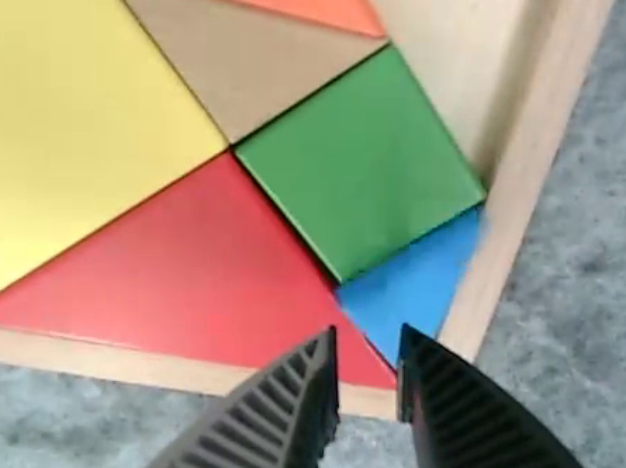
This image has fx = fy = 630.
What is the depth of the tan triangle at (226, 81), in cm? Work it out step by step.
Real size ≈ 2.2 cm
Edges: (215, 124), (246, 5)
Size in the image = √((246 - 215)² + (124 - 5)²) = 123 px
Depth = focal length · real size / size in the image = 630 · 2.2 / 123 = 11.3 cm
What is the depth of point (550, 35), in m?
0.118
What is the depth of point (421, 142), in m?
0.124
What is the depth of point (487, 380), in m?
0.109
